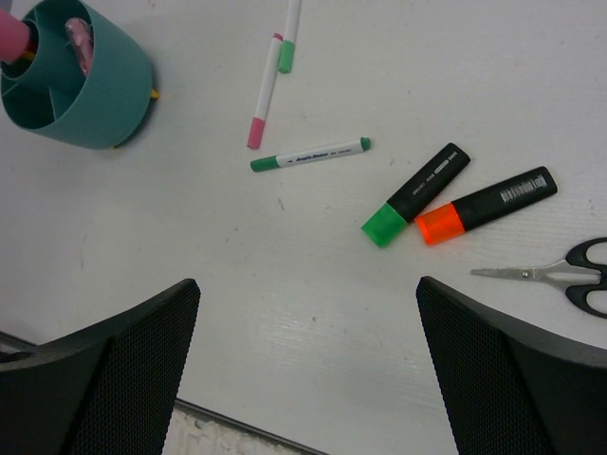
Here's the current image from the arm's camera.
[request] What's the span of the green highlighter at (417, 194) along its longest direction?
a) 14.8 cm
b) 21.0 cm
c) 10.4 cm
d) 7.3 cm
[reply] c
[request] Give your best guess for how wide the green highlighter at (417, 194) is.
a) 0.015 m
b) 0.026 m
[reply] b
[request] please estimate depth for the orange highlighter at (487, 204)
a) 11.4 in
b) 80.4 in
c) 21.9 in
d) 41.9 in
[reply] a
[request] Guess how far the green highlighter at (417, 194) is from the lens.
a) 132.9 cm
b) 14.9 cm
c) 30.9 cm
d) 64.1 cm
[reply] c
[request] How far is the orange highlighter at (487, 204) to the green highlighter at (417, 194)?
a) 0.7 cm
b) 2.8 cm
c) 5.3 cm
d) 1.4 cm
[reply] c
